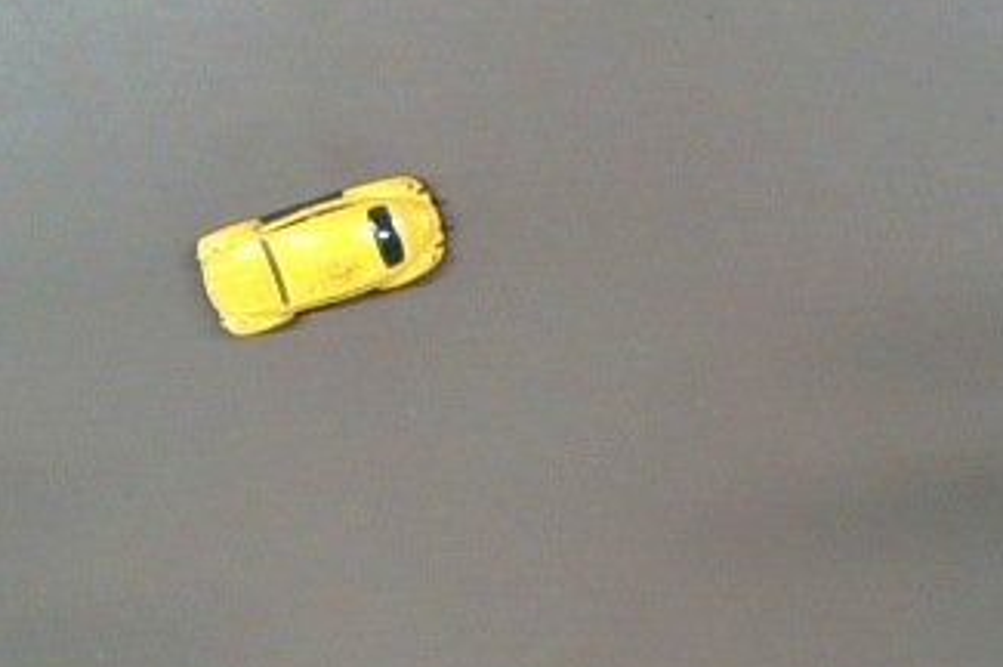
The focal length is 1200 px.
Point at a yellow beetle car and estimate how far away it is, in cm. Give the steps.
Pixel: (365, 239)
Opposite edges: (209, 291), (440, 214)
Apparent span = sqrt((440 - 209)**2 + (291 - 214)**2) = 243 px
Physical span ~ 10.5 cm
Depth = focal length * physical span / apparent span = 1200 * 10.5 / 243 = 51.9 cm
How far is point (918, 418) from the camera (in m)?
0.546
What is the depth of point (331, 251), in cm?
49.8
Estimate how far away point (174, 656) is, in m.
0.579
